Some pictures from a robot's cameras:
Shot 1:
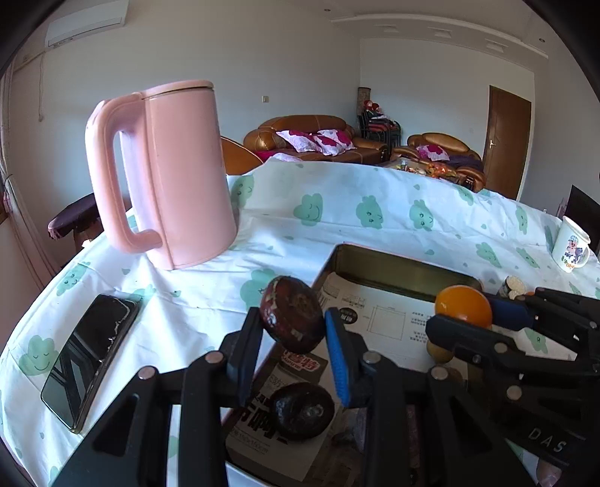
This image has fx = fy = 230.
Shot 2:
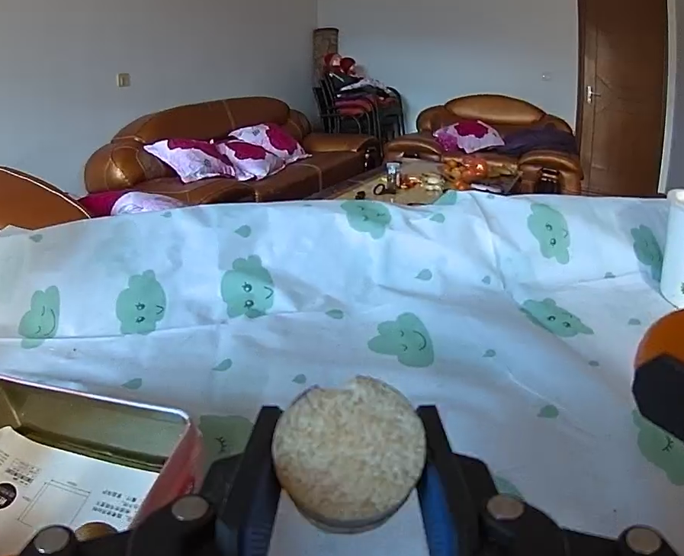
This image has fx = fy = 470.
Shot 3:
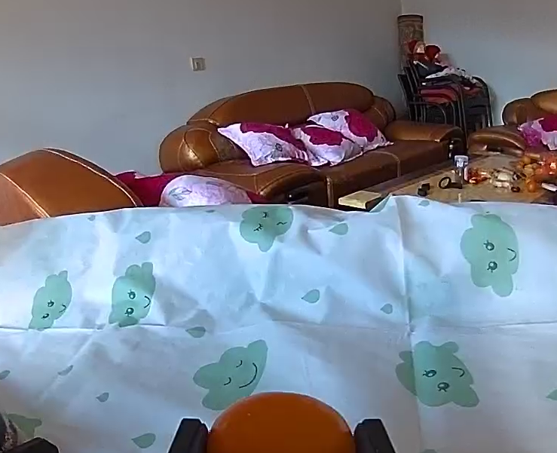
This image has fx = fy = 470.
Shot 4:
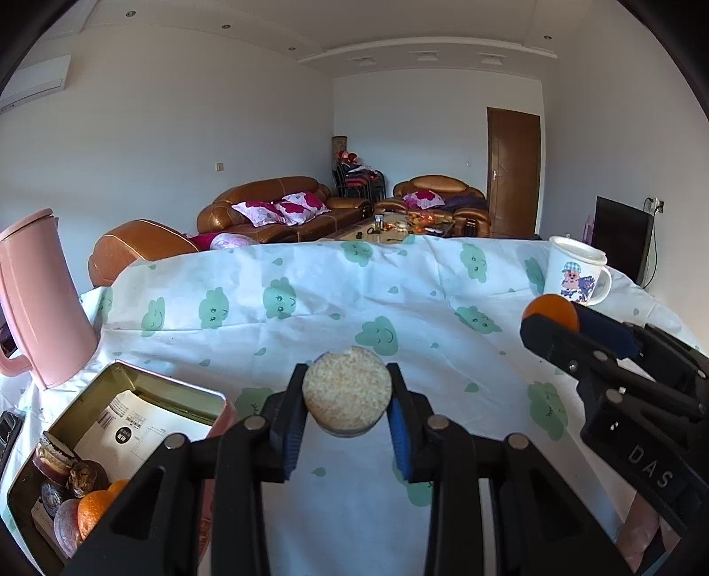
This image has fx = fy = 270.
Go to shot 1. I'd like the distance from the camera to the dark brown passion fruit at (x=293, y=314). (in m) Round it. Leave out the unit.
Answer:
0.11
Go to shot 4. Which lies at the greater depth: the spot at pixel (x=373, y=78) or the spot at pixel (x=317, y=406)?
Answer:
spot at pixel (x=373, y=78)
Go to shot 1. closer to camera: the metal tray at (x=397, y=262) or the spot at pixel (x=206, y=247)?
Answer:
metal tray at (x=397, y=262)
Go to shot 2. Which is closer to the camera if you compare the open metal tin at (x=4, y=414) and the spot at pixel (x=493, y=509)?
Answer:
spot at pixel (x=493, y=509)
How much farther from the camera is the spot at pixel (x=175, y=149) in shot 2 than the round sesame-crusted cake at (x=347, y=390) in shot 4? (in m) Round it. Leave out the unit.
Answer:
2.28
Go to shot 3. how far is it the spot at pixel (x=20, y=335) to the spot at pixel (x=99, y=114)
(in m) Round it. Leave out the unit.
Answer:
2.42
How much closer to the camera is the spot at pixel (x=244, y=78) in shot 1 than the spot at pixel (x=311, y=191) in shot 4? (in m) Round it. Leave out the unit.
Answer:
1.37
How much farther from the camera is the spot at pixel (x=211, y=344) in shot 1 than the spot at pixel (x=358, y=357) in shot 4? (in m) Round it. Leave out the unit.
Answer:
0.07
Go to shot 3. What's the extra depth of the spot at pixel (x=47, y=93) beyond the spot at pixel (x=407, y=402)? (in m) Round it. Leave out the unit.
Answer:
2.05
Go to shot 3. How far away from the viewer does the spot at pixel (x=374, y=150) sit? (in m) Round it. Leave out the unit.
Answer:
2.99
